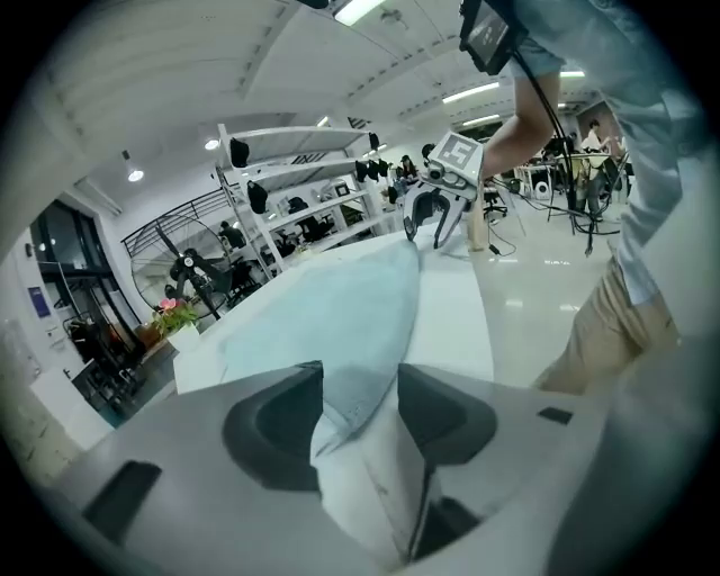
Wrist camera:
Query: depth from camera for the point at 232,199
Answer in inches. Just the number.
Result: 55.7
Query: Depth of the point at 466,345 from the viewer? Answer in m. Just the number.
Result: 0.132
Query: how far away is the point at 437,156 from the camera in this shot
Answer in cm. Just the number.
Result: 23.3
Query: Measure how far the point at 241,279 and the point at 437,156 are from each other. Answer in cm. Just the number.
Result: 295.4
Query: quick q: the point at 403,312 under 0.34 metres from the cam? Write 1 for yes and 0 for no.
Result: 1
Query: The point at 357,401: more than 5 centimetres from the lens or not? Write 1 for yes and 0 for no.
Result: 1
